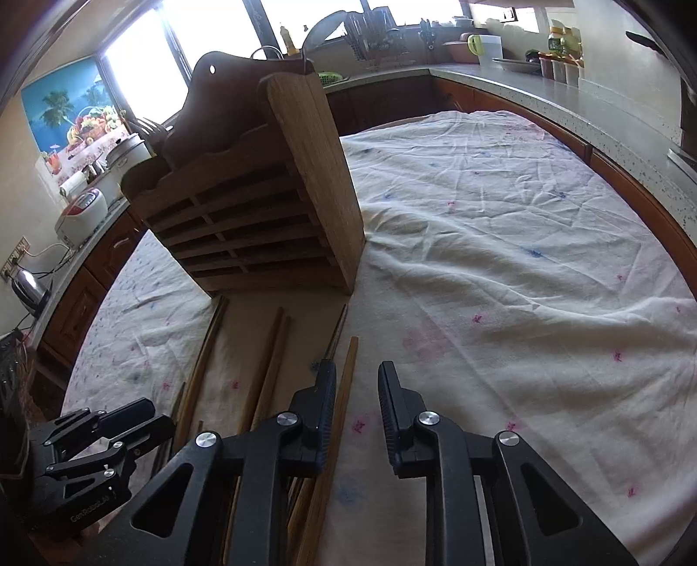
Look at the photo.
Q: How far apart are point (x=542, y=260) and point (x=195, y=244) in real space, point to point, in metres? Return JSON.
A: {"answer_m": 0.231}
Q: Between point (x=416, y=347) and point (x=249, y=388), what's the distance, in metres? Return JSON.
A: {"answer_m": 0.098}
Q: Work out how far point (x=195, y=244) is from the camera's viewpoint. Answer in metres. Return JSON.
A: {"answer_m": 0.159}
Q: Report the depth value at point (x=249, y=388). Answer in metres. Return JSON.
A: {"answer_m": 0.143}
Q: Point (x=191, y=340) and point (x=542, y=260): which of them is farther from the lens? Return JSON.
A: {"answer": "point (x=191, y=340)"}
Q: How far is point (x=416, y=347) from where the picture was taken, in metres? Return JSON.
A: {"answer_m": 0.133}
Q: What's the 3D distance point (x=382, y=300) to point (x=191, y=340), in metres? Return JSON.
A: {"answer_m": 0.151}
